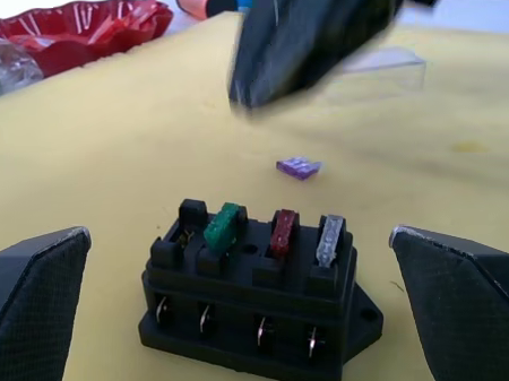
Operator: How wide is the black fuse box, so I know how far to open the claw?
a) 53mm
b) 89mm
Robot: a
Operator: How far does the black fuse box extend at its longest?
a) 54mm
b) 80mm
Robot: b
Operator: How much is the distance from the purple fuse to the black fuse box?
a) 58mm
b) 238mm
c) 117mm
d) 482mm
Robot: c
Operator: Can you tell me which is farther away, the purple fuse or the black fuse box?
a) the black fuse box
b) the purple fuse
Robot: b
